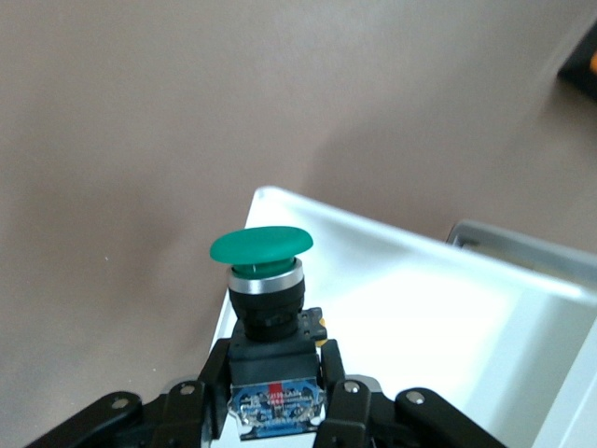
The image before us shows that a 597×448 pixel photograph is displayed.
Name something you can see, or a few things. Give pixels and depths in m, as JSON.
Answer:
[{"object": "green-capped push button", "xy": [265, 280], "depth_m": 0.130}]

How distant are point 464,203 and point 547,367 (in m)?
0.14

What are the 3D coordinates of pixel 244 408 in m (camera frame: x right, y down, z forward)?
(-0.021, 0.068, 0.134)

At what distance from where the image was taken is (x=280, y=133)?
286 millimetres

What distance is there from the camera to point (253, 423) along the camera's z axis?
0.444ft

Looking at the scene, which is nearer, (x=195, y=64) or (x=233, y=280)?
(x=233, y=280)

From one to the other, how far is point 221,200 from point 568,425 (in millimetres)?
313

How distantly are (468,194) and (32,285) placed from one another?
377 mm

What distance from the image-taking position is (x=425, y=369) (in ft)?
0.95

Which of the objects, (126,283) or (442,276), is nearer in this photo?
(442,276)

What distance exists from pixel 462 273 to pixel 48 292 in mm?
342

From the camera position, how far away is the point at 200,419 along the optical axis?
0.10 m

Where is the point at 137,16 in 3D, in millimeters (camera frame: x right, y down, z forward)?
(-122, -156, 267)

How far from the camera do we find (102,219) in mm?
295

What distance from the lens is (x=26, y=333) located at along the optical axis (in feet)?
1.03

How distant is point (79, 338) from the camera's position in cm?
31.7

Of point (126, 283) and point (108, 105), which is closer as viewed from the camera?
point (108, 105)

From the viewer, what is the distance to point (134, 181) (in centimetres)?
29.0
